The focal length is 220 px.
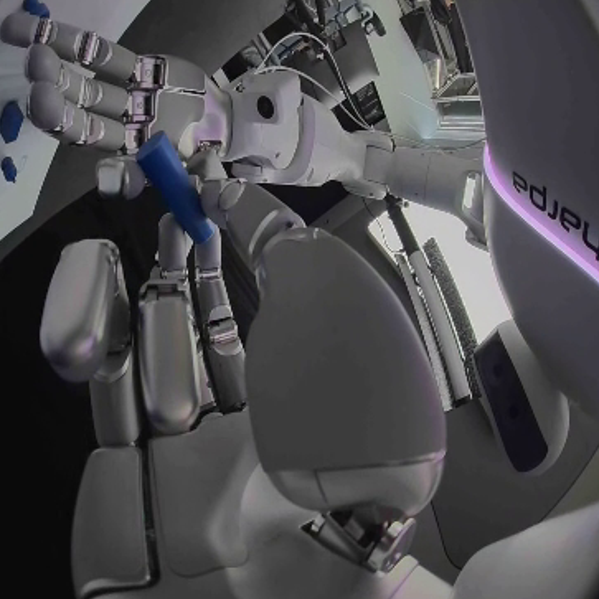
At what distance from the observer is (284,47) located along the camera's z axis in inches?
38.14

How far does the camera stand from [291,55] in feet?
3.697

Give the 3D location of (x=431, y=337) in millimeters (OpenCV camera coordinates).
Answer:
(361, 85, 555)

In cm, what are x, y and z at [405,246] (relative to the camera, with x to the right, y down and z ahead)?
(32.6, -12.3, 63.8)

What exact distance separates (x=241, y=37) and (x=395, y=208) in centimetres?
58.9

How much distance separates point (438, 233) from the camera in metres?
0.603

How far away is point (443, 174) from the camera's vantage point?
344mm

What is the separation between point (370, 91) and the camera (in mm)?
2489

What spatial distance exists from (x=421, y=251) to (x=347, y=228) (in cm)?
196.1

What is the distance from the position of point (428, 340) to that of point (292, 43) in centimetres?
142.1

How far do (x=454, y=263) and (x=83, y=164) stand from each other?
35.20 inches

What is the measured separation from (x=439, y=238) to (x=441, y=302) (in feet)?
0.509

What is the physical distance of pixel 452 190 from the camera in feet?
1.135

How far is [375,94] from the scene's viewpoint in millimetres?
2513

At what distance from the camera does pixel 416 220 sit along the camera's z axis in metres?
0.660

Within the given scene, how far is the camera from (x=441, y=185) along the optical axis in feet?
1.155

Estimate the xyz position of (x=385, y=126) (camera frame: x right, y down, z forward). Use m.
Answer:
(1.327, -1.977, 2.756)

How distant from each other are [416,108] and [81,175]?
3.693m
